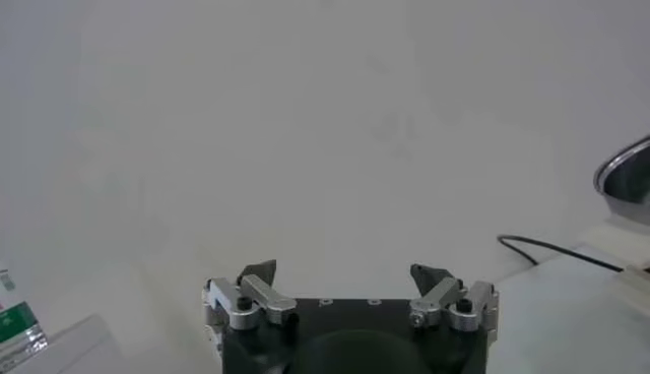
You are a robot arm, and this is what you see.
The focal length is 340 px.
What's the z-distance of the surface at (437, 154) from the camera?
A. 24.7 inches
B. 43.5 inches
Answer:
A
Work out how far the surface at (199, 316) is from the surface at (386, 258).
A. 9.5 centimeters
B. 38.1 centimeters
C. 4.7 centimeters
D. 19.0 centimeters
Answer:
B
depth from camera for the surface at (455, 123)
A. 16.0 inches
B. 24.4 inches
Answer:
B
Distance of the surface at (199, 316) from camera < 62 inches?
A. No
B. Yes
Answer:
B
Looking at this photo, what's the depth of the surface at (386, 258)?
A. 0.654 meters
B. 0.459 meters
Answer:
A
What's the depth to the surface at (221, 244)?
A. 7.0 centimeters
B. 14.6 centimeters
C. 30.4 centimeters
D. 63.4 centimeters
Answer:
D
